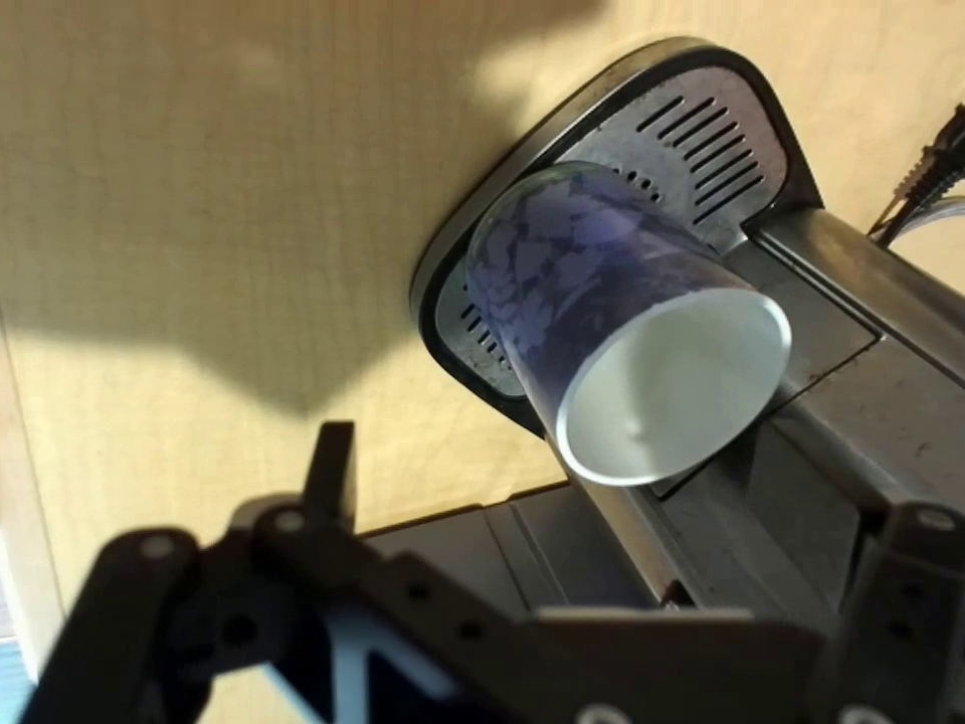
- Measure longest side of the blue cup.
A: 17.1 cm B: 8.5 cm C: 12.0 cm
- C
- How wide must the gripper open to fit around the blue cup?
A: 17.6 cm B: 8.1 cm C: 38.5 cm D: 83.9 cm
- B
